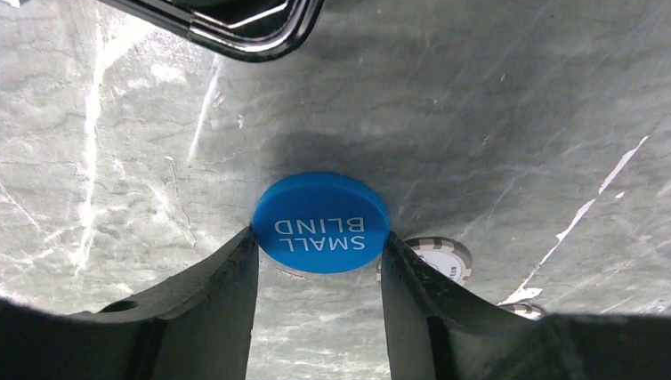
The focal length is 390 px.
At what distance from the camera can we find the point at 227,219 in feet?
0.479

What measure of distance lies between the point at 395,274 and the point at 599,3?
0.084m

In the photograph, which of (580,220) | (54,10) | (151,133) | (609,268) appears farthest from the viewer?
(609,268)

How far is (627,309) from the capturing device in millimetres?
186

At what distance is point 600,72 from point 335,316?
0.493 feet

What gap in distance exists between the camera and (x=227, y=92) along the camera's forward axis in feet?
0.361

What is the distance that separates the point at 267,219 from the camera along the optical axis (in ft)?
0.451

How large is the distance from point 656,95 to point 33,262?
239 millimetres

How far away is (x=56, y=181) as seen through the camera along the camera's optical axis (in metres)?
0.134

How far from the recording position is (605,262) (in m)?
0.161

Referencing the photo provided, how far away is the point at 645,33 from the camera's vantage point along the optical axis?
0.097m

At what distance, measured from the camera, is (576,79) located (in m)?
0.106

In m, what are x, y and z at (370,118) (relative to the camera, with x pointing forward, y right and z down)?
(0.115, 0.011, -0.021)

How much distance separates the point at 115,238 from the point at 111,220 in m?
0.012

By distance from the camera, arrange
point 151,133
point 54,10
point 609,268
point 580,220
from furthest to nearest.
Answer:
point 609,268
point 580,220
point 151,133
point 54,10

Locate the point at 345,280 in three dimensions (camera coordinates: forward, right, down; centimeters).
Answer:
(17.2, 0.5, 4.1)

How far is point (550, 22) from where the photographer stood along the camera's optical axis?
95 mm

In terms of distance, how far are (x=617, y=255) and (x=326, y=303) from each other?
5.05 inches

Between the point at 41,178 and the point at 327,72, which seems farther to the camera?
the point at 41,178

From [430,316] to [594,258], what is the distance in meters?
0.129

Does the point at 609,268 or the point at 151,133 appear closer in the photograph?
the point at 151,133

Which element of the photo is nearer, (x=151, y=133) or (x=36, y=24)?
(x=36, y=24)

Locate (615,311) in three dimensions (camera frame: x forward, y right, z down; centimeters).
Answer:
(18.8, 13.9, 6.1)
